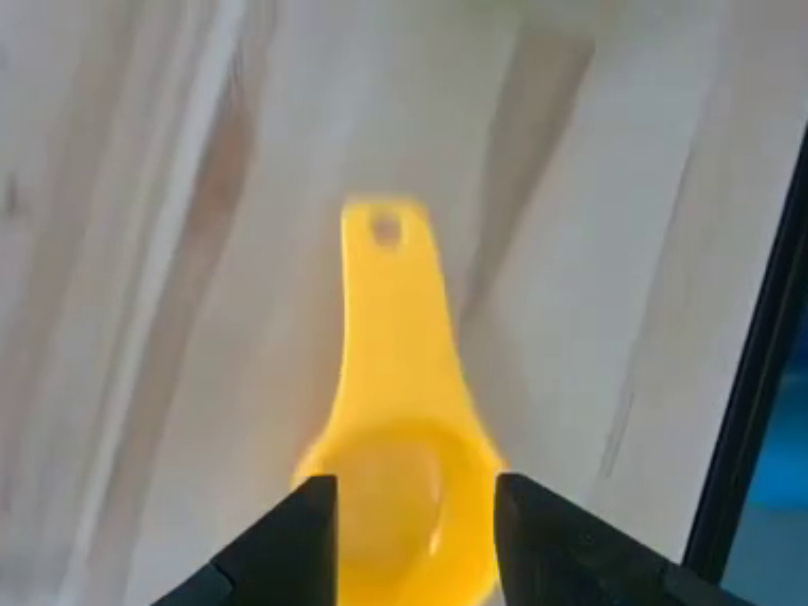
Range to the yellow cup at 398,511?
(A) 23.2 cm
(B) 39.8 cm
A
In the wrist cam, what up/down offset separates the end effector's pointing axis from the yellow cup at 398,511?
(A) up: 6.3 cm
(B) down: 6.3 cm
B
